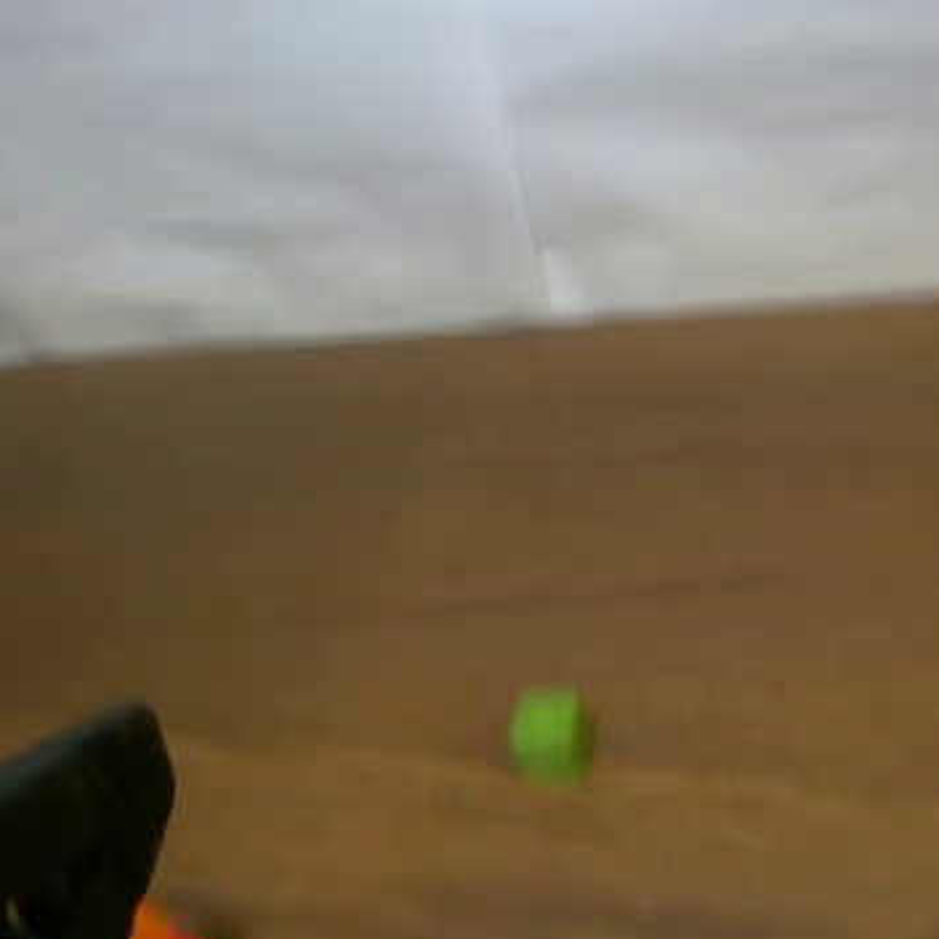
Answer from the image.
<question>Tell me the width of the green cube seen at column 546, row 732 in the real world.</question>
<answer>4.0 cm</answer>
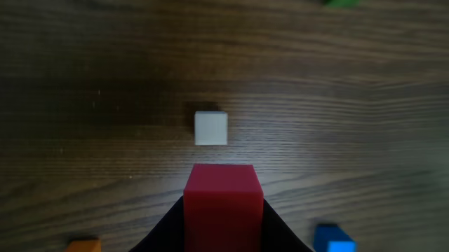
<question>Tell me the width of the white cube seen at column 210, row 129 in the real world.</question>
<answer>2.8 cm</answer>
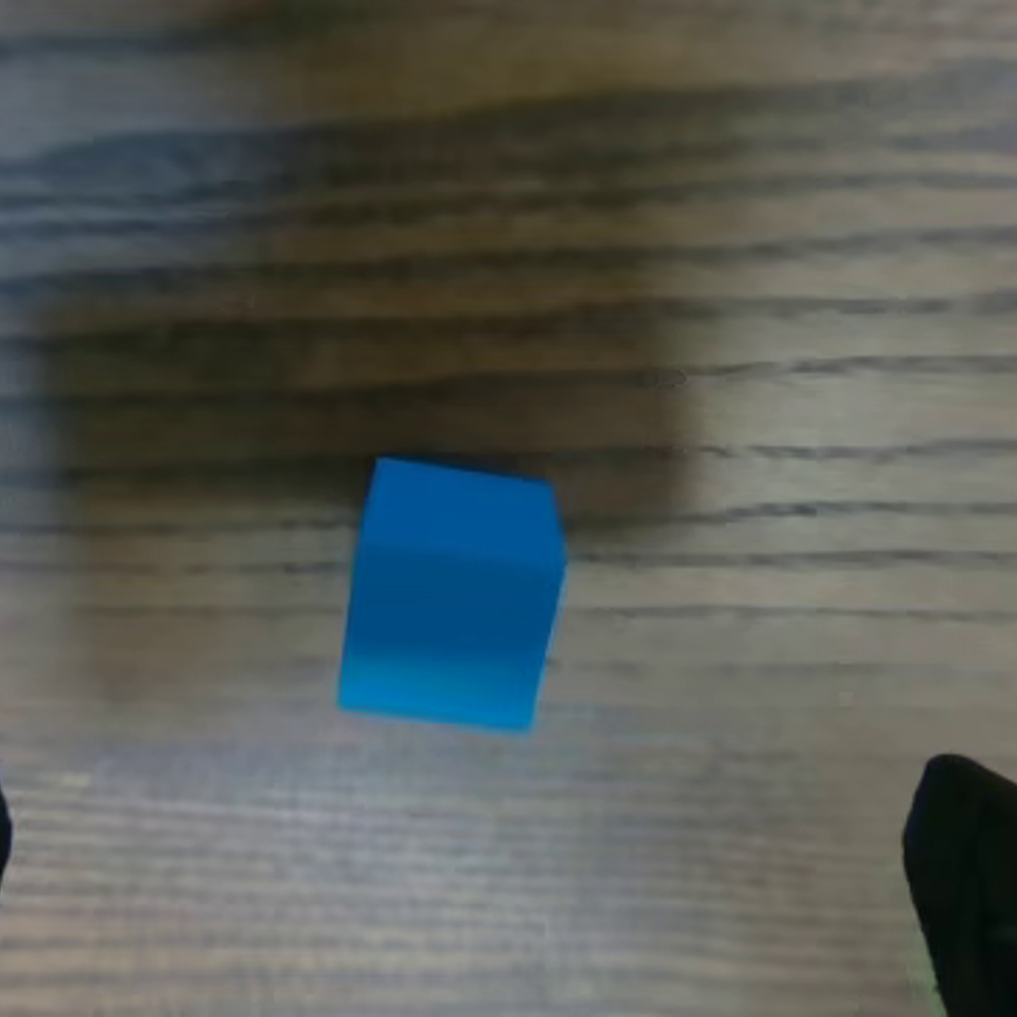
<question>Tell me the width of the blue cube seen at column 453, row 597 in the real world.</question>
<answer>2.5 cm</answer>
